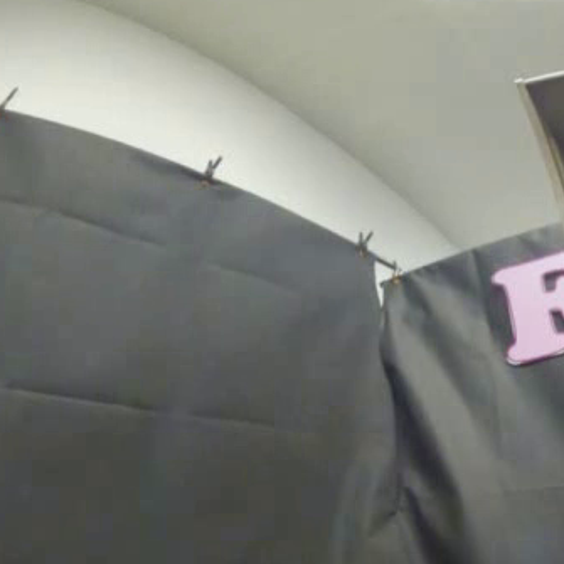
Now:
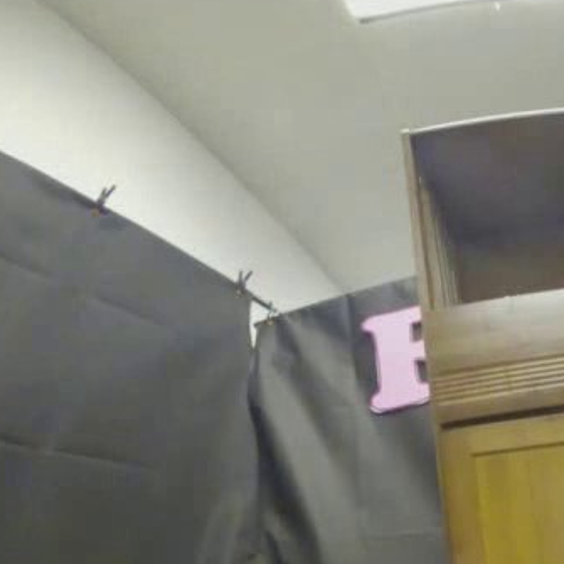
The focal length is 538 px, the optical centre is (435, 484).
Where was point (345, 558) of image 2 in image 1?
[489, 515]
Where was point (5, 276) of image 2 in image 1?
[118, 250]
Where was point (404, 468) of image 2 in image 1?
[546, 420]
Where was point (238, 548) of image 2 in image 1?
[377, 506]
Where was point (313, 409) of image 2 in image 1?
[449, 364]
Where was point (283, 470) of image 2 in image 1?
[423, 428]
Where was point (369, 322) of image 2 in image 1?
[499, 275]
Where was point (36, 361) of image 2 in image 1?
[160, 328]
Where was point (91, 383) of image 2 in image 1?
[220, 347]
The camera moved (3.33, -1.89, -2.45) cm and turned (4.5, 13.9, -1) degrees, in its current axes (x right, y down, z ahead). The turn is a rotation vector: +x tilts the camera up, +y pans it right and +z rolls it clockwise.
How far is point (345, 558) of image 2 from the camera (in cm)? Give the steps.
Match in image 1: (489, 515)
Lens distortion: too large to triangulate
Estimated depth ≈ 126.6 cm
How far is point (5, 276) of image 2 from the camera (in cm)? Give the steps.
Match in image 1: (118, 250)
Lens distortion: too large to triangulate
Estimated depth ≈ 74.8 cm
